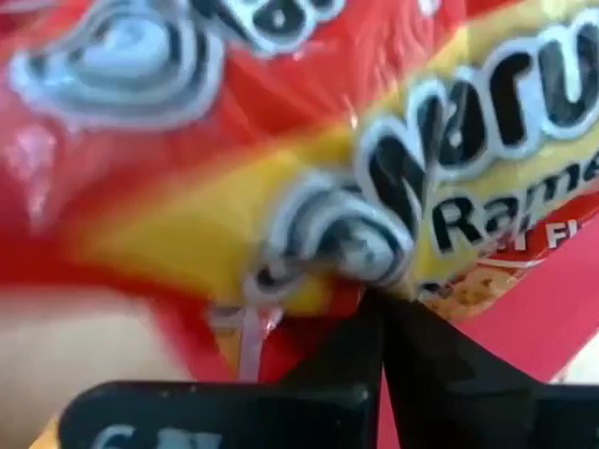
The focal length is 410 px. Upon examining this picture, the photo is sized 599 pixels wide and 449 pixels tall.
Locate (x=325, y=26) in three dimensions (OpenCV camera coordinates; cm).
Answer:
(0.4, -3.3, 6.7)

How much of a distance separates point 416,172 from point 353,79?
0.020 metres

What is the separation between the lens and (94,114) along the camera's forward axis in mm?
73

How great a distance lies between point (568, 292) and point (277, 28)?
0.512 feet

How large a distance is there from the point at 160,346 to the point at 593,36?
143mm

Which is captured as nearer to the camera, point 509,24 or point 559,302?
point 509,24

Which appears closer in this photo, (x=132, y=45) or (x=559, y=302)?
(x=132, y=45)

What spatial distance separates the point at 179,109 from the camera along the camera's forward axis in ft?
0.231

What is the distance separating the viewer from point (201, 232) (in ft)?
0.253

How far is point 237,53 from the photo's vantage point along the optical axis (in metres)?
0.067

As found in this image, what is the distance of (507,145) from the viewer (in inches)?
2.94

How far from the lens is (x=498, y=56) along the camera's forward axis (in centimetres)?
6.9

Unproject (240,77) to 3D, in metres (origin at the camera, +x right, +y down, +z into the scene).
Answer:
(-0.010, -0.024, 0.068)

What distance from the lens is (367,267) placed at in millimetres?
77

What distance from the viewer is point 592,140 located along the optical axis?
0.077 metres

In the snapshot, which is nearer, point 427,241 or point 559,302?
point 427,241

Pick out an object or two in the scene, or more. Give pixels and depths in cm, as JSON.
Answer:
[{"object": "red Maruchan packet", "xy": [438, 187], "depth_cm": 7.8}, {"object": "pink tray", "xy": [587, 275], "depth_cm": 15.6}]
